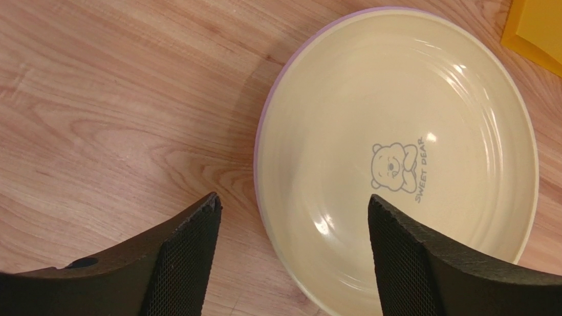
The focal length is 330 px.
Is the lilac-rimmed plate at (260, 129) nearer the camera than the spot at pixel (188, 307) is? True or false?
False.
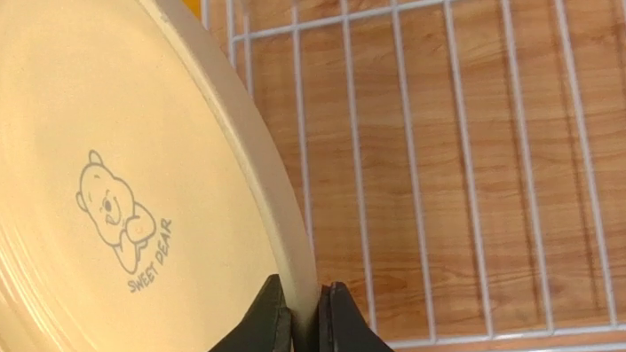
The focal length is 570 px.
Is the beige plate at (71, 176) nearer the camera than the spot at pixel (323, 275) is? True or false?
True.
